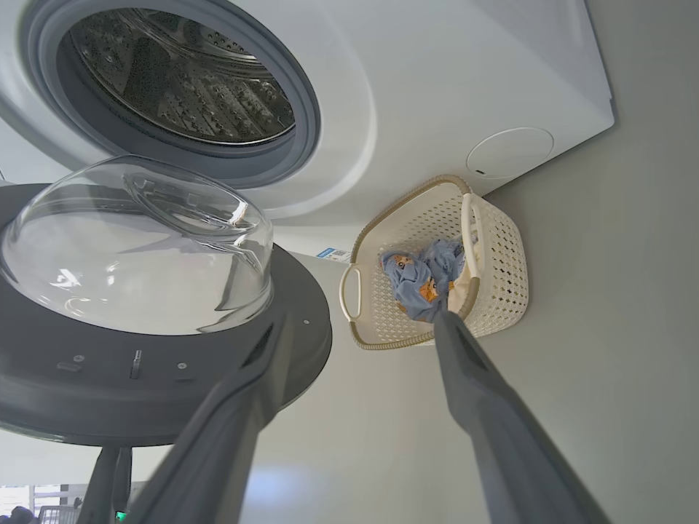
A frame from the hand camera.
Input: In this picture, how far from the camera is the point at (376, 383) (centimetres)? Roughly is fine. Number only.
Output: 72
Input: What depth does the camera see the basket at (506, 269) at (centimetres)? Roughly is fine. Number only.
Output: 44
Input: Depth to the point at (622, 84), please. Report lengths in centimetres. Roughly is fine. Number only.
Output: 42
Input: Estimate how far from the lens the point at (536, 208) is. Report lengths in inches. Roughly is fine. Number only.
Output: 19
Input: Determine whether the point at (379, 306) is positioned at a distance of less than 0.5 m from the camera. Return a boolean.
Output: false
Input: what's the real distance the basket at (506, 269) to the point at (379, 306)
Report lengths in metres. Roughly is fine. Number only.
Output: 0.25
